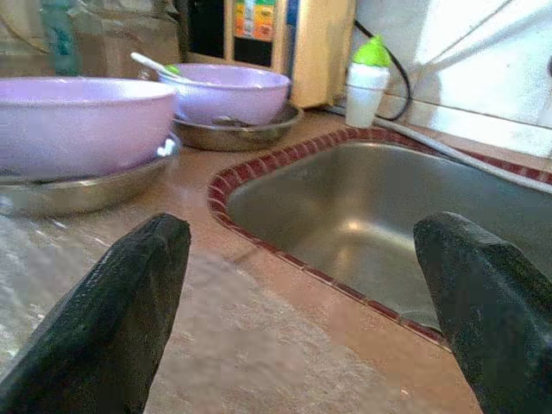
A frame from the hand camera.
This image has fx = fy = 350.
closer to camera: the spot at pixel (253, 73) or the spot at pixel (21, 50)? Closer: the spot at pixel (253, 73)
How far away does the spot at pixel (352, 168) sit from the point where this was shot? It's about 45.7 cm away.
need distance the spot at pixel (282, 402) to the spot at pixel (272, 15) 42.1 cm
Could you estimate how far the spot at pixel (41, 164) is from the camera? The camera is 19.7 cm from the spot at pixel (41, 164).
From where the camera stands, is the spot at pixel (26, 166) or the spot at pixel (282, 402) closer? The spot at pixel (282, 402) is nearer.
